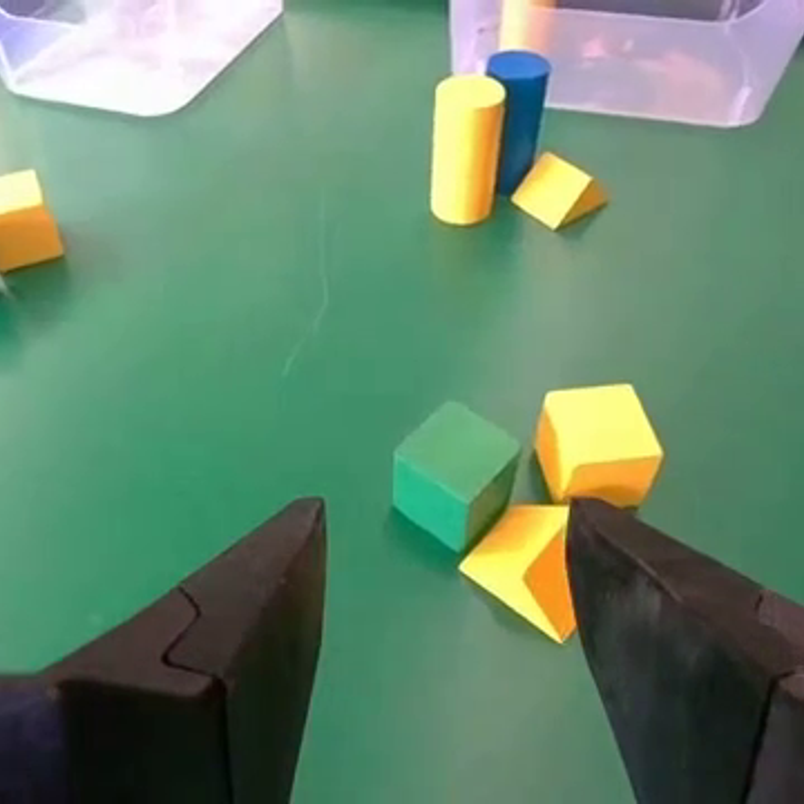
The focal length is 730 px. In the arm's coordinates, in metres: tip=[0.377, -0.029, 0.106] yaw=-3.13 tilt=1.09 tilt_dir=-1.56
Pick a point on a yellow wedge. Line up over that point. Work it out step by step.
Yellow wedge: at (530, 568)
Going straight down, the gripper lands at: (432, 770)
Error right in the image ~ 0.031 m
Error up in the image ~ 0.050 m
Image right, in the arm's axes = (cos(yaw), sin(yaw)) = (cos(-3.13), sin(-3.13)) = (-1.000, -0.012)
Image up, in the arm's axes = (-sin(yaw), cos(yaw)) = (0.012, -1.000)
Move = error right * image right + error up * image up = 0.031 * (-1.000, -0.012) + 0.050 * (0.012, -1.000) = (-0.030, -0.050) m
Target = tip + move = (0.377, -0.029) + (-0.030, -0.050) = (0.347, -0.079) m
Length of the move = sqrt((-0.030)**2 + (-0.050)**2) = 0.058 m
Lined up before moving (within 0.02 m)? 0.058 >= 0.02, so no
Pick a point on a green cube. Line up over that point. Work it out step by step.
Green cube: at (456, 472)
Going straight down, the gripper lands at: (432, 770)
Error right in the image ~ 0.010 m
Error up in the image ~ 0.075 m
Image right, in the arm's axes = (cos(yaw), sin(yaw)) = (cos(-3.13), sin(-3.13)) = (-1.000, -0.012)
Image up, in the arm's axes = (-sin(yaw), cos(yaw)) = (0.012, -1.000)
Move = error right * image right + error up * image up = 0.010 * (-1.000, -0.012) + 0.075 * (0.012, -1.000) = (-0.009, -0.075) m
Target = tip + move = (0.377, -0.029) + (-0.009, -0.075) = (0.368, -0.104) m
Length of the move = sqrt((-0.009)**2 + (-0.075)**2) = 0.076 m
Lined up before moving (within 0.02 m)? 0.076 >= 0.02, so no
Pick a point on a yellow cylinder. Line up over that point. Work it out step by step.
Yellow cylinder: at (467, 148)
Going straight down, the gripper lands at: (432, 770)
Error right in the image ~ 0.024 m
Error up in the image ~ 0.241 m
Image right, in the arm's axes = (cos(yaw), sin(yaw)) = (cos(-3.13), sin(-3.13)) = (-1.000, -0.012)
Image up, in the arm's axes = (-sin(yaw), cos(yaw)) = (0.012, -1.000)
Move = error right * image right + error up * image up = 0.024 * (-1.000, -0.012) + 0.241 * (0.012, -1.000) = (-0.021, -0.241) m
Target = tip + move = (0.377, -0.029) + (-0.021, -0.241) = (0.356, -0.270) m
Length of the move = sqrt((-0.021)**2 + (-0.241)**2) = 0.242 m
Lined up before moving (within 0.02 m)? 0.242 >= 0.02, so no
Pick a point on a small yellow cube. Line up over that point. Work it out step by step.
Small yellow cube: at (16, 222)
Going straight down, the gripper lands at: (432, 770)
Error right in the image ~ -0.176 m
Error up in the image ~ 0.218 m
Image right, in the arm's axes = (cos(yaw), sin(yaw)) = (cos(-3.13), sin(-3.13)) = (-1.000, -0.012)
Image up, in the arm's axes = (-sin(yaw), cos(yaw)) = (0.012, -1.000)
Move = error right * image right + error up * image up = -0.176 * (-1.000, -0.012) + 0.218 * (0.012, -1.000) = (0.179, -0.216) m
Target = tip + move = (0.377, -0.029) + (0.179, -0.216) = (0.556, -0.245) m
Length of the move = sqrt(0.179**2 + (-0.216)**2) = 0.281 m
Lined up before moving (within 0.02 m)? 0.281 >= 0.02, so no
